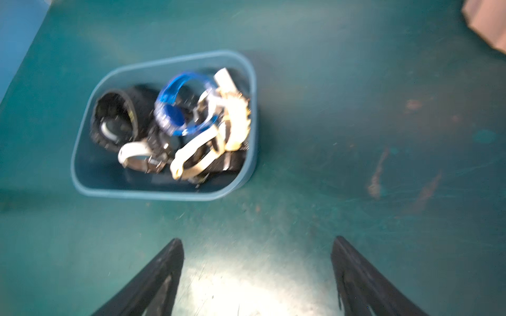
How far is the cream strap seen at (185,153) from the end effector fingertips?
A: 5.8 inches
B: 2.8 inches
A

